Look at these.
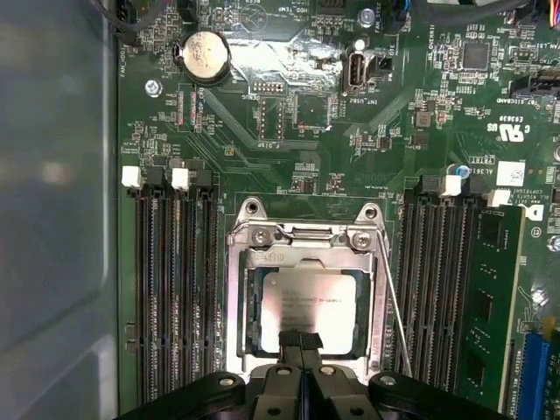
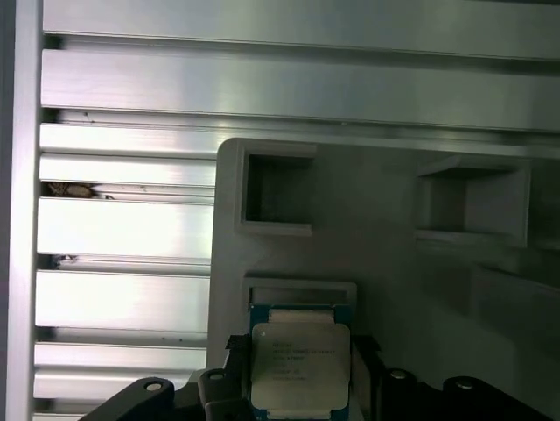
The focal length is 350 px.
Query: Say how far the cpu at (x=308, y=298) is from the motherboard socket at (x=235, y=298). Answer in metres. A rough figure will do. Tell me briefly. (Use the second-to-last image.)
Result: Looks like 0.04 m.
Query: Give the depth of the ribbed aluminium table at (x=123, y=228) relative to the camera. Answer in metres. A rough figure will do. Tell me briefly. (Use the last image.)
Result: About 0.19 m.
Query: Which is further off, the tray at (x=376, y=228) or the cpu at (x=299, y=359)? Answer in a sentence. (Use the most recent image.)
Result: The tray, it's more distant.
